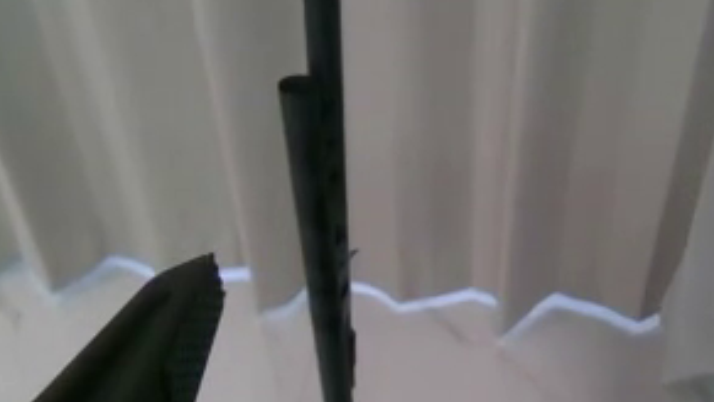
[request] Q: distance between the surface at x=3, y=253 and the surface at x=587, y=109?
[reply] 1.06 metres
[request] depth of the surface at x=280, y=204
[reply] 1.34 metres
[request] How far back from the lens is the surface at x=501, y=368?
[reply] 1.30 metres
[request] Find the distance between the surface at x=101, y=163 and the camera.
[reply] 1.39 metres
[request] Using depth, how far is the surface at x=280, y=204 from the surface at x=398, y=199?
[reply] 0.19 metres
